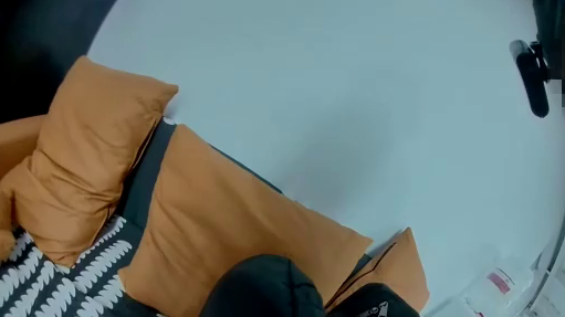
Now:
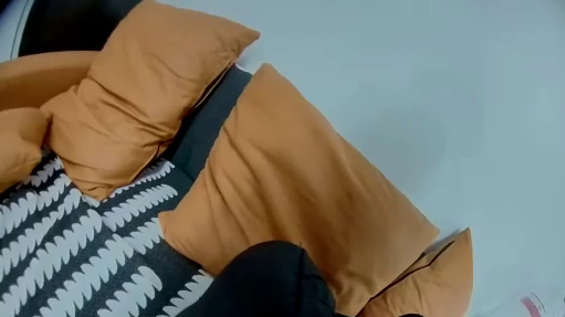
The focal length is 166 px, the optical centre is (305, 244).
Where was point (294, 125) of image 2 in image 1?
[206, 183]
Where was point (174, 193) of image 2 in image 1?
[128, 247]
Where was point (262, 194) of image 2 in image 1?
[192, 247]
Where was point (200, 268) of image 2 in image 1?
[158, 313]
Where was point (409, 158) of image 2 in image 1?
[335, 177]
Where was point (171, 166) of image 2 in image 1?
[123, 220]
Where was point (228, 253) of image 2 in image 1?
[176, 298]
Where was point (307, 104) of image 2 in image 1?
[217, 159]
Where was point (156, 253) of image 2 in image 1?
[121, 306]
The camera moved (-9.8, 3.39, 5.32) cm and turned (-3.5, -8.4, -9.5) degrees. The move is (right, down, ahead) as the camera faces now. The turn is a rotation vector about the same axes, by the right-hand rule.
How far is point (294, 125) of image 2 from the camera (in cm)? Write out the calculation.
In image 1: (206, 183)
Lens distortion: too large to triangulate
Estimated depth ≈ 22.3 cm
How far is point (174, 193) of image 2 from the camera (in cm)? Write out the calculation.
In image 1: (128, 247)
Lens distortion: too large to triangulate
Estimated depth ≈ 31.4 cm
